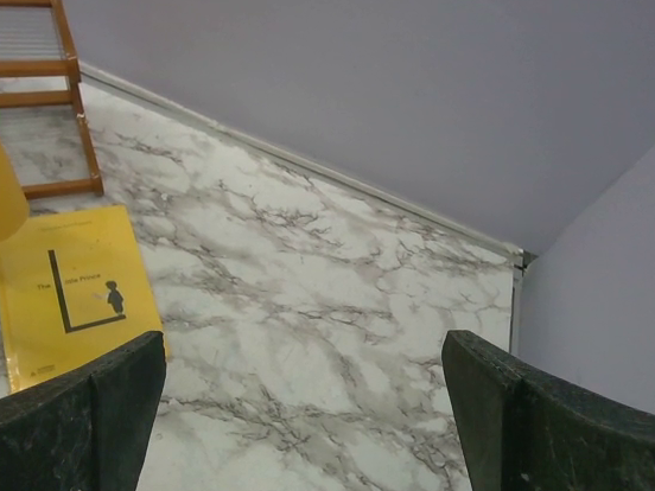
the yellow book at (75, 295) left or right of hand: Left.
forward reach from fingertips to the yellow book at (75, 295): 9.1 in.
